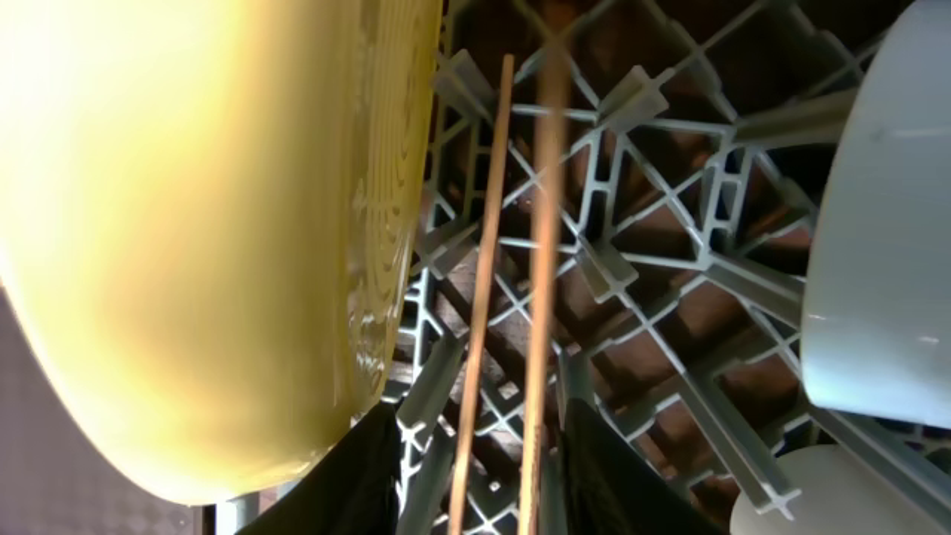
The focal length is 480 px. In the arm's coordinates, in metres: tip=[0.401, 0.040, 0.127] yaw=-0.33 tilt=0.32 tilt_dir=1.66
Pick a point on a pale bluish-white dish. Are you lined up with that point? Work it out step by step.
Pale bluish-white dish: pixel (892, 223)
Spot straight below the gripper: (508, 306)
Gap right in the picture ≈ 0.087 m
Gap up in the picture ≈ 0.042 m
Picture right, in the arm's axes = (cos(yaw), sin(yaw)) = (cos(-0.33), sin(-0.33)) = (0.946, -0.324)
Picture up, in the arm's axes = (-sin(yaw), cos(yaw)) = (0.324, 0.946)
Move = gap right × picture right + gap up × picture up = 0.087 × (0.946, -0.324) + 0.042 × (0.324, 0.946) = (0.096, 0.012) m
Goal = tip + move = (0.401, 0.040) + (0.096, 0.012) = (0.497, 0.052) m
Length of the move = √(0.096² + 0.012²) = 0.097 m
Lined up (within 0.02 m)? 0.097 ≥ 0.02, so no
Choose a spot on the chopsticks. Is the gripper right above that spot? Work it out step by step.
Chopsticks: pixel (491, 223)
Spot straight below the gripper: (508, 306)
Gap right in the picture ≈ -0.008 m
Gap up in the picture ≈ 0.036 m
Picture right, in the arm's axes = (cos(yaw), sin(yaw)) = (cos(-0.33), sin(-0.33)) = (0.946, -0.324)
Picture up, in the arm's axes = (-sin(yaw), cos(yaw)) = (0.324, 0.946)
Move = gap right × picture right + gap up × picture up = -0.008 × (0.946, -0.324) + 0.036 × (0.324, 0.946) = (0.004, 0.037) m
Goal = tip + move = (0.401, 0.040) + (0.004, 0.037) = (0.405, 0.077) m
Length of the move = √(0.004² + 0.037²) = 0.037 m
Lined up (within 0.02 m)? 0.037 ≥ 0.02, so no
